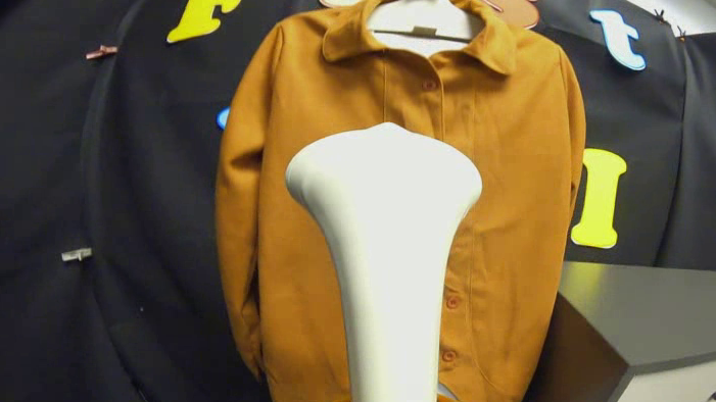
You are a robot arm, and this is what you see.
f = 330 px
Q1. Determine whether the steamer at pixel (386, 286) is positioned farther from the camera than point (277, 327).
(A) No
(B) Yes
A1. A

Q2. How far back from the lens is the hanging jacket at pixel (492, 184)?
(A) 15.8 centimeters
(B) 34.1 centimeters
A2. B

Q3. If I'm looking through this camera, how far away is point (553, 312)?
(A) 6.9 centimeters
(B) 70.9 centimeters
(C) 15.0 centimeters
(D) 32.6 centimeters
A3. D

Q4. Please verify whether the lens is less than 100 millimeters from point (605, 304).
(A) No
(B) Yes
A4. A

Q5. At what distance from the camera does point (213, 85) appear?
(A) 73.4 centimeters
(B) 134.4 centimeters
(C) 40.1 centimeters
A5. A

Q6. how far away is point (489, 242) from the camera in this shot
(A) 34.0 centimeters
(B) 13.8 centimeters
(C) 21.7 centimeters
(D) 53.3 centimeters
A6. A

